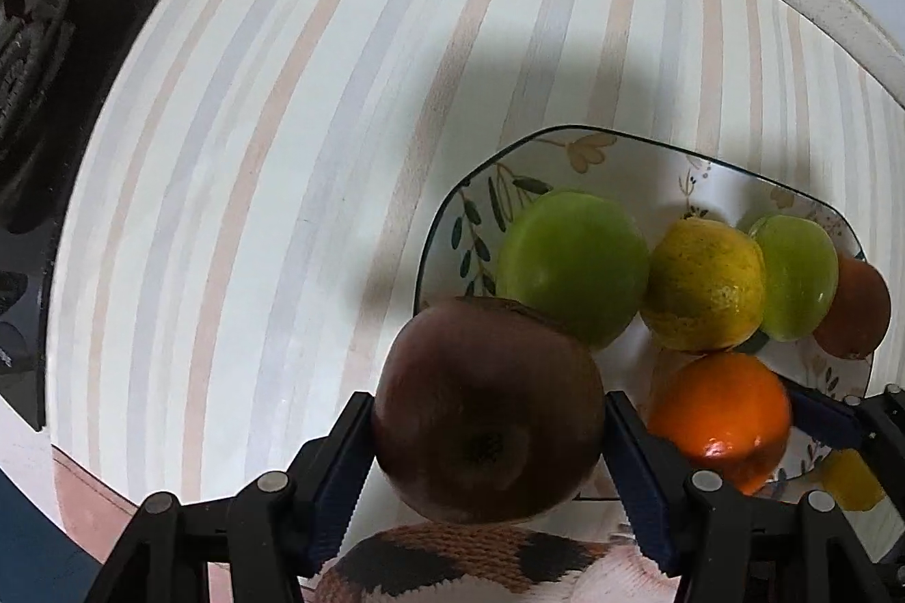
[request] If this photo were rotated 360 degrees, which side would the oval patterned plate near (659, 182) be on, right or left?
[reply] right
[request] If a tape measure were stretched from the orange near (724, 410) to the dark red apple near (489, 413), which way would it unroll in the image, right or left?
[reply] left
